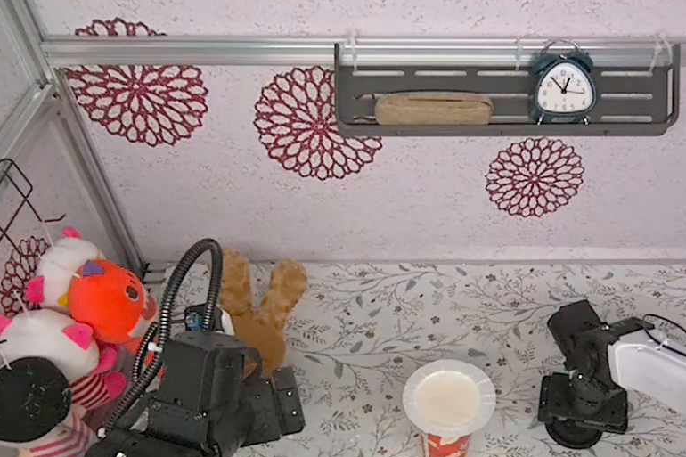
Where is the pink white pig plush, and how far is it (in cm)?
(87, 365), 88.9 cm
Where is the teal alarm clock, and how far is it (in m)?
(563, 87), 0.914 m
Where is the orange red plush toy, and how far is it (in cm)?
(118, 306), 94.7 cm
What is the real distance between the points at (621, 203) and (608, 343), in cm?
52.9
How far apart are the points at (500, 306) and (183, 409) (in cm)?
73.9
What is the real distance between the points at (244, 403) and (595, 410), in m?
0.471
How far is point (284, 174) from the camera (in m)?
1.130
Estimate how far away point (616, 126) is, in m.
0.949
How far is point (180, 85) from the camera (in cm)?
100.5
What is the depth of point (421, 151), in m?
1.104
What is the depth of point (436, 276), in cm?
123.1
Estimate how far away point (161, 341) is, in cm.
53.6
